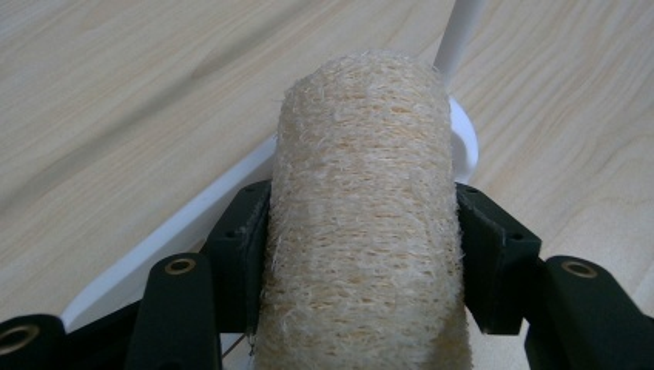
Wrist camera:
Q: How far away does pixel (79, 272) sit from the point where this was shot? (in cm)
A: 12.2 cm
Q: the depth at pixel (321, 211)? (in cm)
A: 6.3 cm
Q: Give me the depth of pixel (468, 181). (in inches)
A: 5.4 in
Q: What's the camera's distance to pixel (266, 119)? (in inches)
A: 5.9 in
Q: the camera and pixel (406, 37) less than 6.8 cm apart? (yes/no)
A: no
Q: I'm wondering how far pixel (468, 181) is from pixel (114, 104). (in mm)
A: 160 mm
